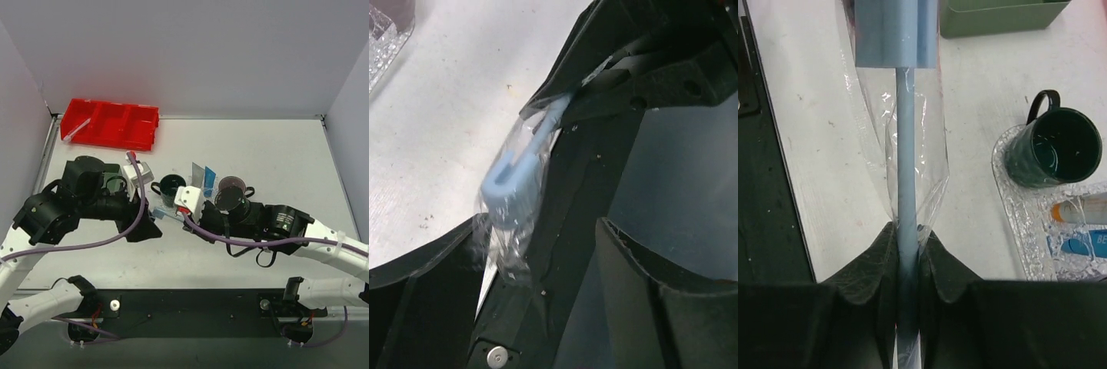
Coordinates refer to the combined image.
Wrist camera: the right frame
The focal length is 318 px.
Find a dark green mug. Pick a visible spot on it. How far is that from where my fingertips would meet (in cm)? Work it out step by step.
Where the fingertips would meet: pixel (908, 231), depth ≈ 14.9 cm
Dark green mug: pixel (1056, 149), depth ≈ 42.9 cm
Forward = object depth − fingertip depth = 42.9 − 14.9 = 28.0 cm
Right of the fingertips ≈ 19.7 cm
Down from the fingertips ≈ -7.7 cm
Straight-line distance = √(forward² + right² + down²) = √(28.0² + 19.7² + (-7.7)²) = 35.1 cm
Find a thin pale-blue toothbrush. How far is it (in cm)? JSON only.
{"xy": [906, 161], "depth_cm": 10.2}
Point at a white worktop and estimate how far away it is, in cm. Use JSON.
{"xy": [811, 161], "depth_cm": 40.2}
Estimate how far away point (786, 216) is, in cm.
38.6
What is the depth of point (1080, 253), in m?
0.386
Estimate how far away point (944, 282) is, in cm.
7.9
